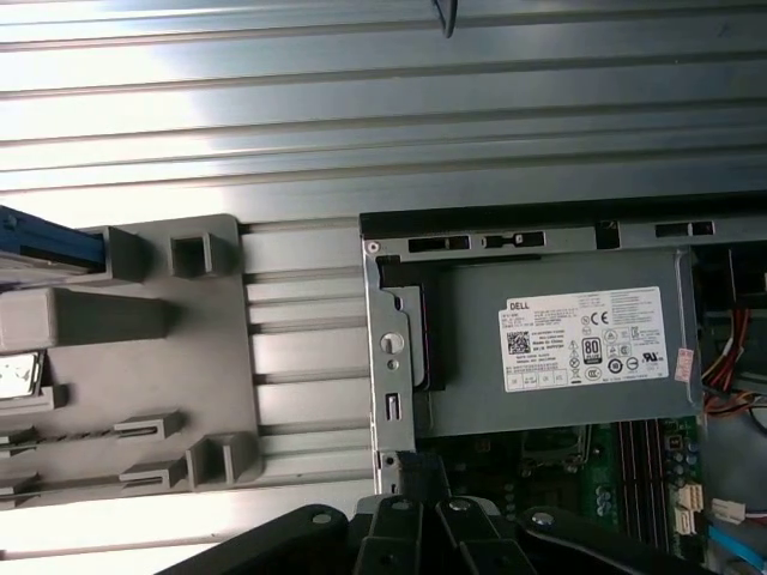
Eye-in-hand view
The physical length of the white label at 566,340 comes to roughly 77 mm.
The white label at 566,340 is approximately 41 mm in width.
